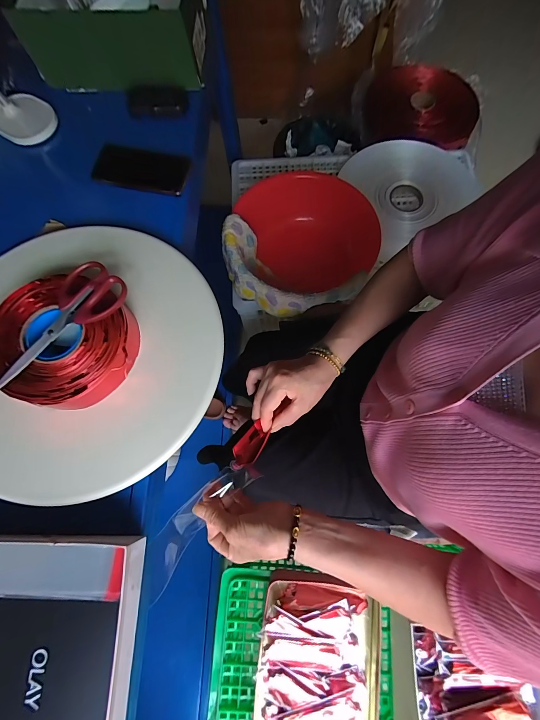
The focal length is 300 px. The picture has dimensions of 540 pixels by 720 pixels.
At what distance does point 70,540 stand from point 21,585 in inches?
4.09

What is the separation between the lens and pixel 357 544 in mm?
290

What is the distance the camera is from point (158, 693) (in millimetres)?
669

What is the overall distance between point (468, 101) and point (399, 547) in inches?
50.19

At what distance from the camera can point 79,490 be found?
0.381 m

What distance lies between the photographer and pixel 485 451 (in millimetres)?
200

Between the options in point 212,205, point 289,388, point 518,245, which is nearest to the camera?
point 518,245

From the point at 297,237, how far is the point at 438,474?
0.661 meters

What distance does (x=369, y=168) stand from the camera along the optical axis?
0.820 m

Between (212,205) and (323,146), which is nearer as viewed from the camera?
(323,146)

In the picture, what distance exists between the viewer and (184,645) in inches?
28.51

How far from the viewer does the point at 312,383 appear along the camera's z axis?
359 mm

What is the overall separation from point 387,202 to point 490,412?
748mm

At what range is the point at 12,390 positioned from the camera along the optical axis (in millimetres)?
389

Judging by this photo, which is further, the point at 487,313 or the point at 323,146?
the point at 323,146

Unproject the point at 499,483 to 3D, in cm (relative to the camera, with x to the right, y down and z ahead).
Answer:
(15.8, 8.6, 18.9)

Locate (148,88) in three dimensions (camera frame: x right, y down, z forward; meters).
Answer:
(-0.208, -0.468, 0.588)

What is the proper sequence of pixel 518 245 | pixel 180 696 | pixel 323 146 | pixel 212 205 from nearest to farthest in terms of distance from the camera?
pixel 518 245, pixel 180 696, pixel 323 146, pixel 212 205

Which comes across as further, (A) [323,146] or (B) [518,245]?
(A) [323,146]

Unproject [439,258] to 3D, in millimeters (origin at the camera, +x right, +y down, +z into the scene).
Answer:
(187, -107, 329)

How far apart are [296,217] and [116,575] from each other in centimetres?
76.7

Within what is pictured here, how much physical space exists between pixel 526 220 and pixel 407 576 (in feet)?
1.060

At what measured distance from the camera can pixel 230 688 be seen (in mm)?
499
